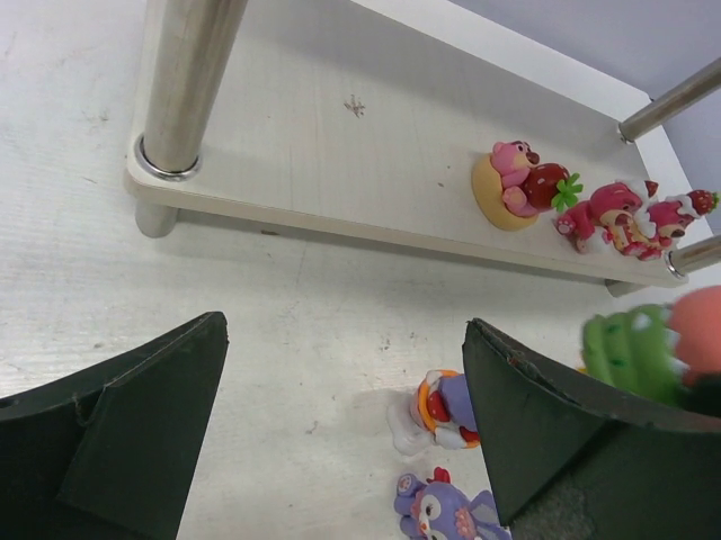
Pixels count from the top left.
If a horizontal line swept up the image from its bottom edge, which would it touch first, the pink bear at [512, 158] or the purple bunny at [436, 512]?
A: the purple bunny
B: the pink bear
A
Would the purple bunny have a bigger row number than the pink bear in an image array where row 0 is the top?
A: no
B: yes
B
